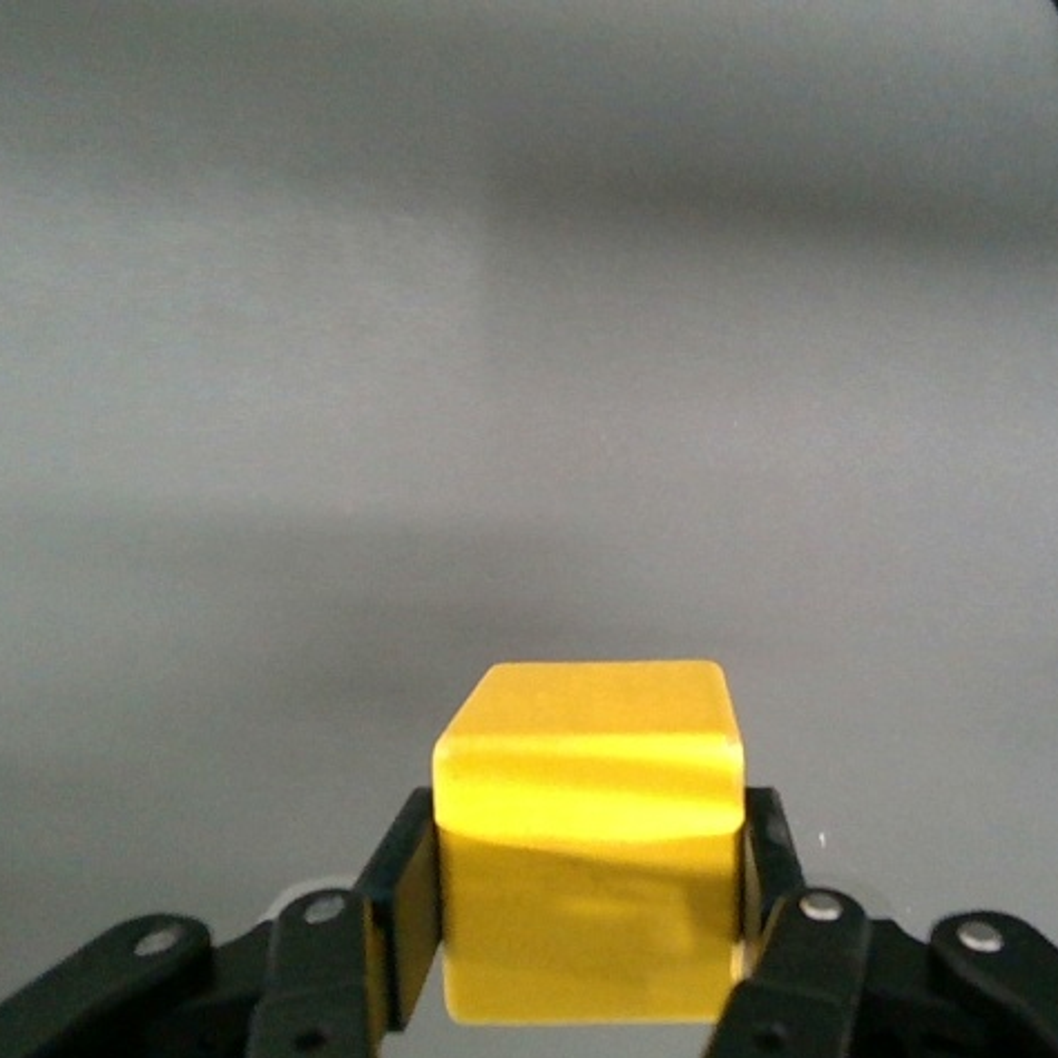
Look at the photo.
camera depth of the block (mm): 136
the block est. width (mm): 48
